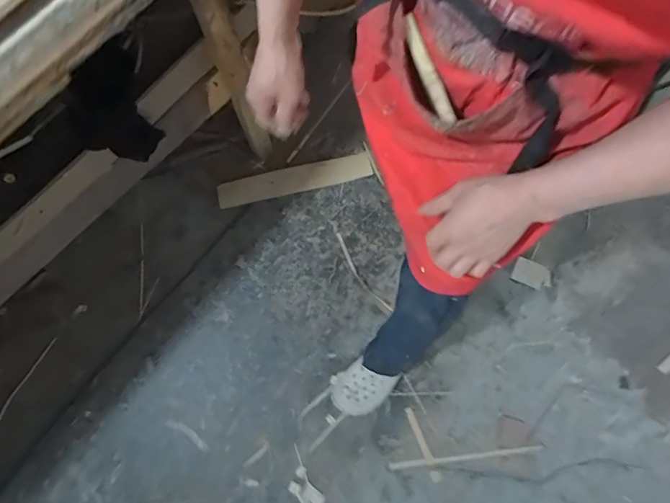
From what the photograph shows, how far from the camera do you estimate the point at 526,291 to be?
1.13 metres

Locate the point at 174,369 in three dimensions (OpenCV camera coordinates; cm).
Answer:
(-40.3, 29.6, 110.9)

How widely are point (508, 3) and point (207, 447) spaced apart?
1.09 meters

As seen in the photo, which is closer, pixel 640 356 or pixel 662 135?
pixel 662 135

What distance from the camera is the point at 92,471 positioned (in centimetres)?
104.8

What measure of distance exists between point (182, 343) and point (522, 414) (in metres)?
0.85

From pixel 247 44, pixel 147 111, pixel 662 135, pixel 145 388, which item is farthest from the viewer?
pixel 145 388

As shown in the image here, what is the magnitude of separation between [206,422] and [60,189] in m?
0.62

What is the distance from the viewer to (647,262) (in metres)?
1.13

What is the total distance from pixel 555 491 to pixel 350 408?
48.8cm

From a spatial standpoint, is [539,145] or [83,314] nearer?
[539,145]

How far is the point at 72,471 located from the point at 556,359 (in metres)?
1.20

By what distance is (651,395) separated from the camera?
1029mm

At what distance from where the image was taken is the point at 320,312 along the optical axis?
113.9 cm

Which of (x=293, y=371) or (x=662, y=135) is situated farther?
(x=293, y=371)

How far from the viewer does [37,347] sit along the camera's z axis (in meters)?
1.12

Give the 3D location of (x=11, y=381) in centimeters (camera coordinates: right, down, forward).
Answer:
(-81.2, 32.7, 110.7)

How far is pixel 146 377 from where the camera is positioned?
3.620ft

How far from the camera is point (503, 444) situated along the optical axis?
1037 mm

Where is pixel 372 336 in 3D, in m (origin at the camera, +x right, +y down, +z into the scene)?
(0.096, 0.214, 1.116)

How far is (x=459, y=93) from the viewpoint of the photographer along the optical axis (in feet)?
1.50

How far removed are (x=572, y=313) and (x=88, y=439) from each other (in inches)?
48.27

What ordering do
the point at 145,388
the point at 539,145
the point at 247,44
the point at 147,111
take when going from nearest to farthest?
the point at 539,145 → the point at 147,111 → the point at 247,44 → the point at 145,388
